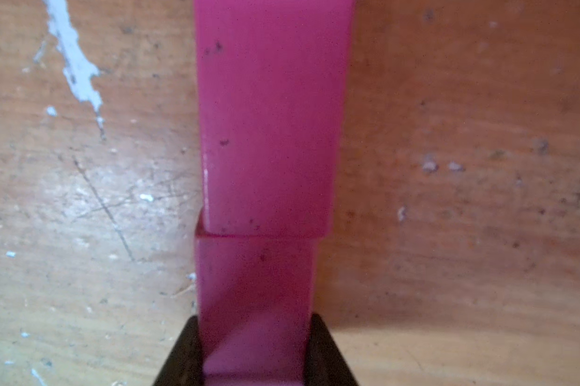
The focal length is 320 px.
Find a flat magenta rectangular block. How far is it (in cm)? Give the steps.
Position in the image: (253, 307)
Opposite edges: (198, 327), (307, 333)
Apparent span = sqrt((307 - 198)^2 + (333 - 327)^2) = 109 px
Actual span ≈ 2.8 cm
Distance from the camera = focal length * actual span / apparent span = 320 * 2.8 / 109 = 8.2 cm
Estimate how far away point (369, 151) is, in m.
0.079
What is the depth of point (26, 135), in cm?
8.1
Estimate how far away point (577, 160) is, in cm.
7.7
